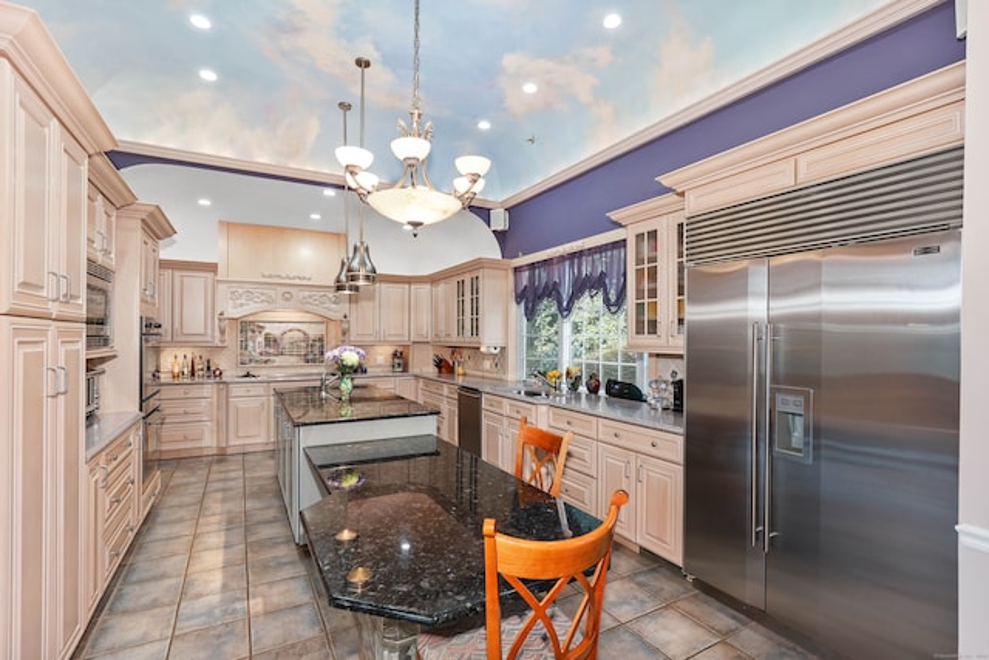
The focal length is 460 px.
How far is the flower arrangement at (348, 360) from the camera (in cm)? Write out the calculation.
Endpoints: (324, 360), (365, 360)
Actual size ≈ 36.1 cm
Size in pixels = 365 − 324 = 41 px
Depth = focal length × actual size / size in pixels = 460 × 36.1 / 41 = 405.0 cm
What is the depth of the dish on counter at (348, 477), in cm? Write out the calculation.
Endpoints: (325, 479), (365, 479)
Actual size ≈ 18.5 cm
Size in pixels = 365 − 325 = 40 px
Depth = focal length × actual size / size in pixels = 460 × 18.5 / 40 = 212.8 cm
